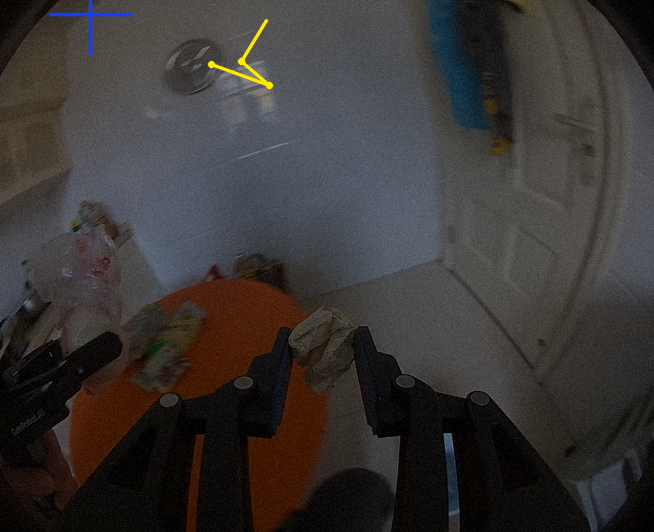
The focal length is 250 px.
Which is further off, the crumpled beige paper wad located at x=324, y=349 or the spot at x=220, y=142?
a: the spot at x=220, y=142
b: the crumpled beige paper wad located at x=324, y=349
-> a
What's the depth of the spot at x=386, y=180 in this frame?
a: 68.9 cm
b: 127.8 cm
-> b
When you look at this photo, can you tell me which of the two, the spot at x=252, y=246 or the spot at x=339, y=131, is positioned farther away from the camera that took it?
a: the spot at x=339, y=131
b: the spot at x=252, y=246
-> b
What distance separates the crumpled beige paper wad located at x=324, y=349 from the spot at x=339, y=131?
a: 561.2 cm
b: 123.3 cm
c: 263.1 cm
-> b
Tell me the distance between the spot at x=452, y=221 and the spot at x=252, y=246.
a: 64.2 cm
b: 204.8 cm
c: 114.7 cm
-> c
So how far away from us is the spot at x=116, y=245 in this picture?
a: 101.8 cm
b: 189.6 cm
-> a
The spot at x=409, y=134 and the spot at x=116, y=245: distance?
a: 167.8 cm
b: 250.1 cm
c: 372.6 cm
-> a
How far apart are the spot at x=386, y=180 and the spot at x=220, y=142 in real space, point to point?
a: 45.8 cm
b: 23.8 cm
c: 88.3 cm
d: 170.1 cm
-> c
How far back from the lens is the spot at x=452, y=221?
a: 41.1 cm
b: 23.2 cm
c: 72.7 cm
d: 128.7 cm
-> d
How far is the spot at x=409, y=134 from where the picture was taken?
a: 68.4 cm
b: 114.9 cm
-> b
